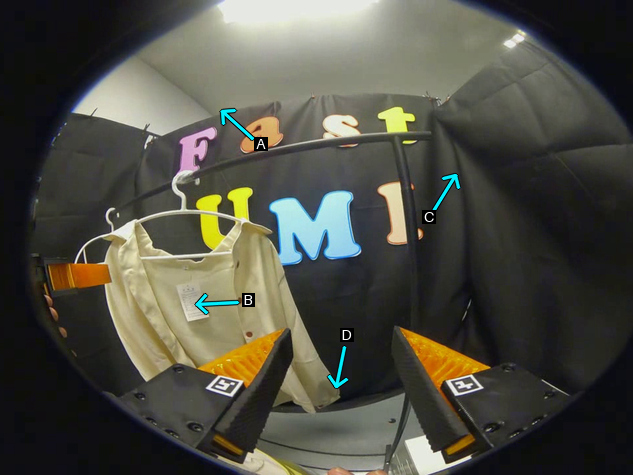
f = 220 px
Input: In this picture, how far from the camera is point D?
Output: About 52 centimetres
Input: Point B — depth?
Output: About 38 centimetres
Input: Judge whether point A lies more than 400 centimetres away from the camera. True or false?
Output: False
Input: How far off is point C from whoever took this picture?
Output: About 77 centimetres
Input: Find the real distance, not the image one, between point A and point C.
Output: About 247 centimetres
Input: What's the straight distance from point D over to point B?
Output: About 52 centimetres
